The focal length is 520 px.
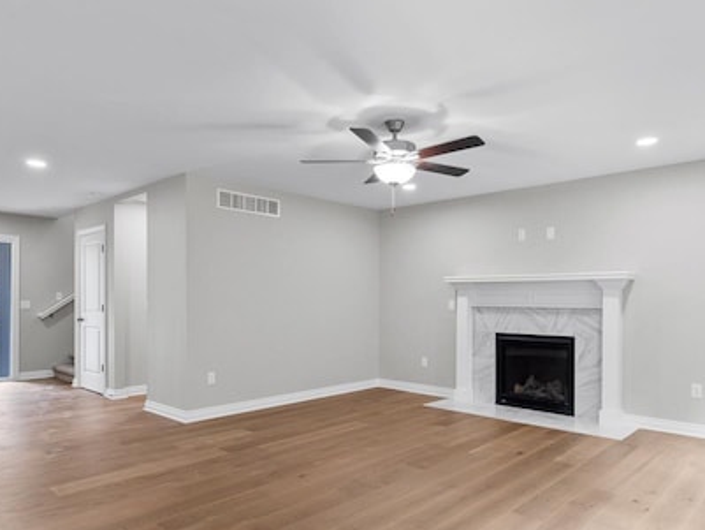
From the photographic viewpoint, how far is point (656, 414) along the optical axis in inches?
188

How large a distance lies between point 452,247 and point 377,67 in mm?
3836

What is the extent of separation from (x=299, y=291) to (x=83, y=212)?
11.0 feet

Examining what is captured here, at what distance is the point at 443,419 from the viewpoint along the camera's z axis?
511 centimetres

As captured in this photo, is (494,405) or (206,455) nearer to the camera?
(206,455)

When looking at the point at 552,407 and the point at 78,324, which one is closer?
the point at 552,407

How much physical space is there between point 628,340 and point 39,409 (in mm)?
6274

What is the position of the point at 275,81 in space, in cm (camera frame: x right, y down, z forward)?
(-45, -106, 311)

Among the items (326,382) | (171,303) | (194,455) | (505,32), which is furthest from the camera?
(326,382)

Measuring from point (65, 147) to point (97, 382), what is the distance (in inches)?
137

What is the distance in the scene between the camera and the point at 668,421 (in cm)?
468

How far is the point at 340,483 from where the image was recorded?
3326 millimetres

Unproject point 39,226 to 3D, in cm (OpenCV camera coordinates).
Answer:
(-492, -59, 819)

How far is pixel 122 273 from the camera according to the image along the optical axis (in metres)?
6.51

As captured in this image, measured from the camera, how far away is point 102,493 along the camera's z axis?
10.3 feet

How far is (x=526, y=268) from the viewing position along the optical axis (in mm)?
5804

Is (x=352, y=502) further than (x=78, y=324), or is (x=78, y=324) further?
(x=78, y=324)

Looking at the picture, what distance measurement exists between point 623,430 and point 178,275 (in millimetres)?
4558

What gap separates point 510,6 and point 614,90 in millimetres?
1270

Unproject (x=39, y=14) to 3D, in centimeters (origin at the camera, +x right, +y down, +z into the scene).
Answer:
(-142, -112, 243)

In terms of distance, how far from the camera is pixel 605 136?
161 inches

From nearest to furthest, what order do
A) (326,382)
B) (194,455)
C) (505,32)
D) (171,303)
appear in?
(505,32) < (194,455) < (171,303) < (326,382)

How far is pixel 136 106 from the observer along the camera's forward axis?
352cm
